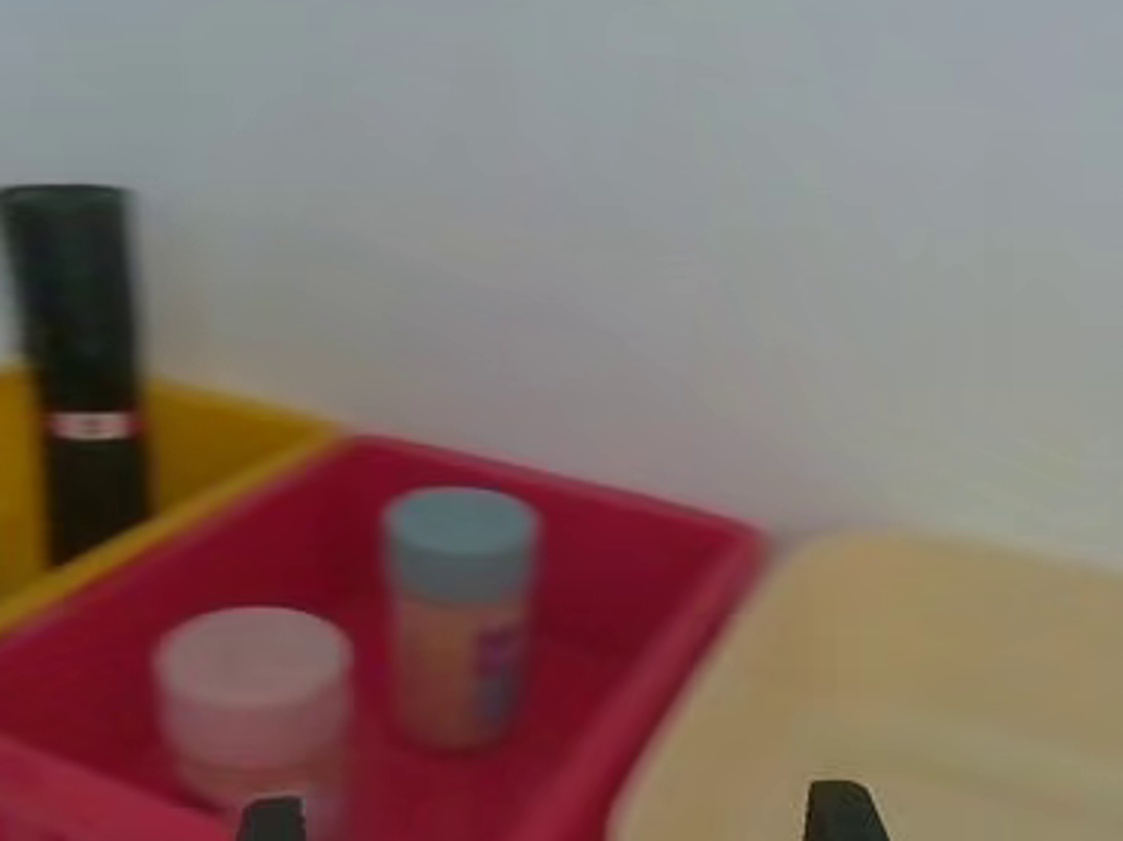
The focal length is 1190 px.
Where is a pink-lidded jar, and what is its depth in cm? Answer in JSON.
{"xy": [252, 679], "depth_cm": 30.3}
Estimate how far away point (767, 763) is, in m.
0.404
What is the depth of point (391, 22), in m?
0.440
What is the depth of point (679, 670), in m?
0.345
